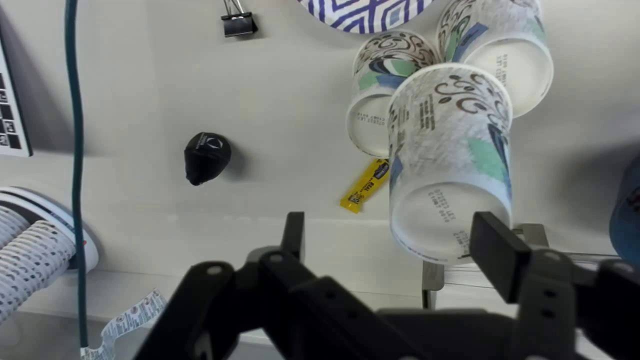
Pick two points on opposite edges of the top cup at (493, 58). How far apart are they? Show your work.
True span ≈ 7.5 cm
Edges: (444, 58), (551, 58)
Span in the image = 551 − 444 = 107 px
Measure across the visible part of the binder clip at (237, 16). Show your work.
True span ≈ 3.1 cm
Edges: (222, 19), (251, 15)
Span in the image = √((251 − 222)² + (19 − 15)²) = 29 px
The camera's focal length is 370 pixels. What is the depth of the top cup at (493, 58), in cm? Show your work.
Distance = focal length × true span ÷ span in the image = 370 × 7.5 ÷ 107 = 25.9 cm
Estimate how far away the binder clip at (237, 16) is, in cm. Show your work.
Distance = focal length × true span ÷ span in the image = 370 × 3.1 ÷ 29 = 39.6 cm
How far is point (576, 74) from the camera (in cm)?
34.0
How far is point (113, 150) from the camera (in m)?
0.55
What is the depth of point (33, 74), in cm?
49.7
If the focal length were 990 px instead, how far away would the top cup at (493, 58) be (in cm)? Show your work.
Distance = focal length × true span ÷ span in the image = 990 × 7.5 ÷ 107 = 69.4 cm
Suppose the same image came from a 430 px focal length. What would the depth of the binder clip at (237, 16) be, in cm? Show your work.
Distance = focal length × true span ÷ span in the image = 430 × 3.1 ÷ 29 = 46.0 cm
